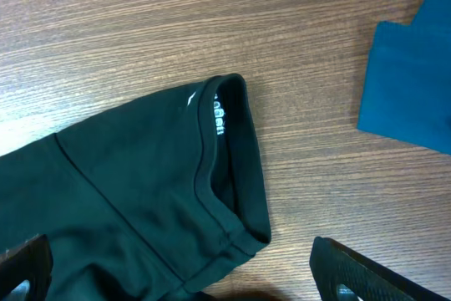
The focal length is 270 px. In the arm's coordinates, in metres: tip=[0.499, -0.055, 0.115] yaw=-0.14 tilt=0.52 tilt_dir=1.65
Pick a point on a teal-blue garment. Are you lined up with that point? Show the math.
Teal-blue garment: pixel (407, 114)
Spot straight below the gripper: (205, 207)
Gap right in the picture ≈ 0.145 m
Gap up in the picture ≈ 0.070 m
Picture right, in the arm's axes = (cos(yaw), sin(yaw)) = (cos(-0.14), sin(-0.14)) = (0.990, -0.140)
Picture up, in the arm's axes = (-sin(yaw), cos(yaw)) = (0.140, 0.990)
Move = gap right × picture right + gap up × picture up = 0.145 × (0.990, -0.140) + 0.070 × (0.140, 0.990) = (0.153, 0.049) m
New position = tip + move = (0.499, -0.055) + (0.153, 0.049) = (0.652, -0.006) m
Length of the move = √(0.153² + 0.049²) = 0.161 m
Lined up (within 0.02 m)? 0.161 ≥ 0.02, so no
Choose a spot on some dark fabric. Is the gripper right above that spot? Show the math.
Dark fabric: pixel (110, 186)
Spot straight below the gripper: (205, 207)
Gap right in the picture ≈ -0.078 m
Gap up in the picture ≈ 0.014 m
Picture right, in the arm's axes = (cos(yaw), sin(yaw)) = (cos(-0.14), sin(-0.14)) = (0.990, -0.140)
Picture up, in the arm's axes = (-sin(yaw), cos(yaw)) = (0.140, 0.990)
Move = gap right × picture right + gap up × picture up = -0.078 × (0.990, -0.140) + 0.014 × (0.140, 0.990) = (-0.075, 0.025) m
New position = tip + move = (0.499, -0.055) + (-0.075, 0.025) = (0.424, -0.030) m
Length of the move = √((-0.075)² + 0.025²) = 0.079 m
Lined up (within 0.02 m)? 0.079 ≥ 0.02, so no
